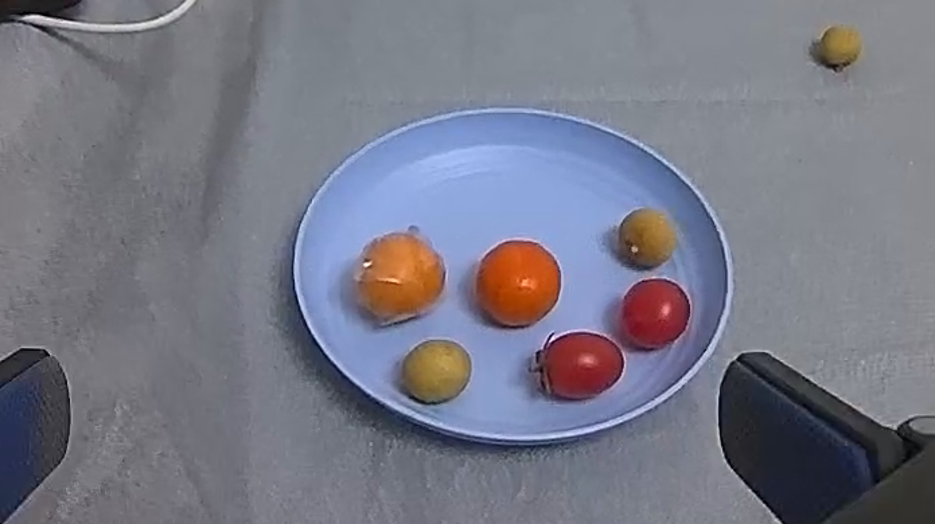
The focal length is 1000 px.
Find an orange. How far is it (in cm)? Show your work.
Position in the image: (514, 285)
Edges: (517, 239), (517, 327)
Size in the image = 327 - 239 = 88 px
Physical size ≈ 3.8 cm
Depth = focal length · physical size / size in the image = 1000 · 3.8 / 88 = 43.2 cm
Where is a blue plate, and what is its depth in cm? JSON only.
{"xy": [484, 175], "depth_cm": 50.1}
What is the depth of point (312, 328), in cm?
41.0
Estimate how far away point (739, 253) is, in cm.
47.2
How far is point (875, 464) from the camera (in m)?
0.095
